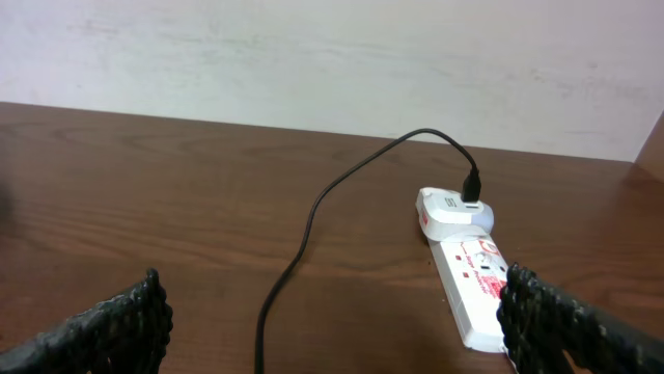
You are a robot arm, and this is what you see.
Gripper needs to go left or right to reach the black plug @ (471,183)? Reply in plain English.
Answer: Right for the black plug @ (471,183).
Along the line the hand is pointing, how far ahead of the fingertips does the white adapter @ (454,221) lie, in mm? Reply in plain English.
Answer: Looks like 216 mm.
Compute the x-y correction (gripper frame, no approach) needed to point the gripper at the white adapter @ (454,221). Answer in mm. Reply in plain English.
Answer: Shift 123 mm to the right and 99 mm down.
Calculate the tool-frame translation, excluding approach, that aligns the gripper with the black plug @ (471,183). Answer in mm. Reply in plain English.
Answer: The in-plane displacement from the gripper axis to the black plug @ (471,183) amounts to 142 mm to the right and 68 mm down.
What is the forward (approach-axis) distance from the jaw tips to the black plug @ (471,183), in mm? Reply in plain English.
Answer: Still 239 mm.
